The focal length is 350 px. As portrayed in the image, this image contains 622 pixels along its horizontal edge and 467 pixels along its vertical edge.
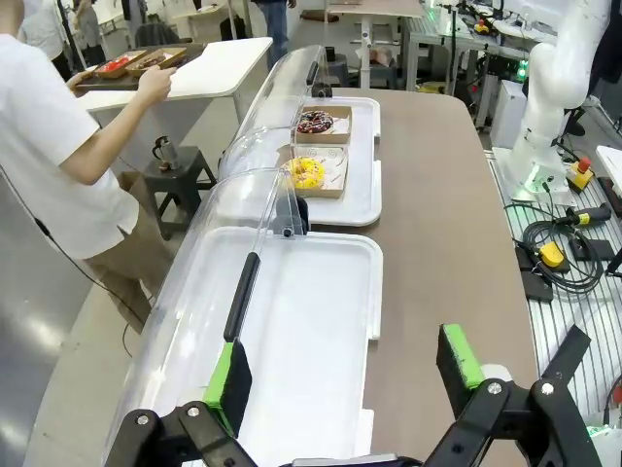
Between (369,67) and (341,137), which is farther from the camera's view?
(369,67)

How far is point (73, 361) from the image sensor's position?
139.7 cm

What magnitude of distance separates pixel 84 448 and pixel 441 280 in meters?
1.544

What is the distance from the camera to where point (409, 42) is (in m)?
1.895

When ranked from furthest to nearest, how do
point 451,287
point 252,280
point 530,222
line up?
point 530,222 > point 451,287 > point 252,280

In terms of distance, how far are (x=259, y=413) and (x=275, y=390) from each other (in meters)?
0.038

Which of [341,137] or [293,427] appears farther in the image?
[341,137]

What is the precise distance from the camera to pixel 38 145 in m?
0.493

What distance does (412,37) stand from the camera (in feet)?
6.072

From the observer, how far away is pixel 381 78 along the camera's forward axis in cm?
227.6

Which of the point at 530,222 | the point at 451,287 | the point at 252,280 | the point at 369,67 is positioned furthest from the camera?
the point at 369,67

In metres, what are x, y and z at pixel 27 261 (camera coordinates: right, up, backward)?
(-1.808, -0.133, -1.805)

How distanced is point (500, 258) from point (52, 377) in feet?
6.113

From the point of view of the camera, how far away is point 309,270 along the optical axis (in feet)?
1.865

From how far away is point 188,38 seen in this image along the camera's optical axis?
3659 millimetres

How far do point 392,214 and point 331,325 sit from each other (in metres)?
0.274

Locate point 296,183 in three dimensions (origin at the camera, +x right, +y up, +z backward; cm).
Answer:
(-1.5, 10.9, -66.6)

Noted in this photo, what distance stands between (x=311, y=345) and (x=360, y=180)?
35.1 cm

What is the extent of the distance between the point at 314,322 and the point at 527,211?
2.261ft

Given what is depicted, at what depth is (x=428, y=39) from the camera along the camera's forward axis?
5.996 ft

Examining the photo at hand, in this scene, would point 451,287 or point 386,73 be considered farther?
point 386,73

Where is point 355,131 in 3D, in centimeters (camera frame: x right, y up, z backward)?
(11.8, 25.5, -79.8)

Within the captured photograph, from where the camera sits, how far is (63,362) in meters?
1.384
